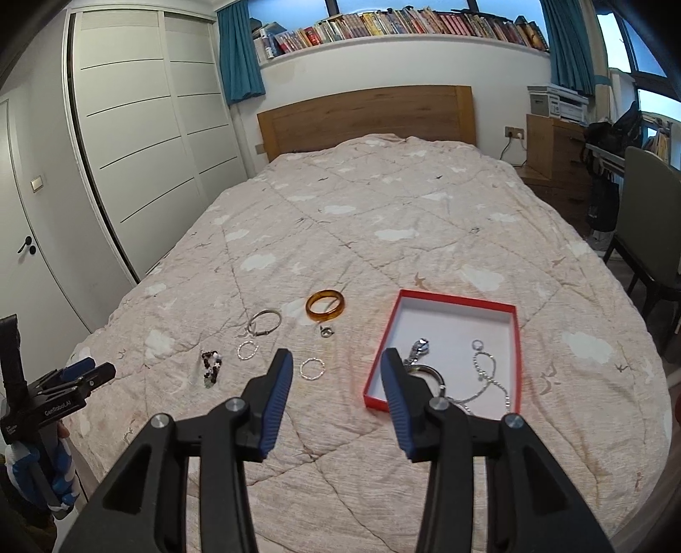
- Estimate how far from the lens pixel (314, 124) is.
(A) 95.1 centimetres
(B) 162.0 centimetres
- (B)
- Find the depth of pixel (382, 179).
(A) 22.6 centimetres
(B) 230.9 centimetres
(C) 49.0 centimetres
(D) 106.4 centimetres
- (D)
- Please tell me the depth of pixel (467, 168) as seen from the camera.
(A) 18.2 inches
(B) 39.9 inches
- (B)
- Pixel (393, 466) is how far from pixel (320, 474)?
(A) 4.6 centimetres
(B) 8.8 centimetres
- (B)
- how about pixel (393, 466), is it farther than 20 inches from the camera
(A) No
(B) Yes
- (A)
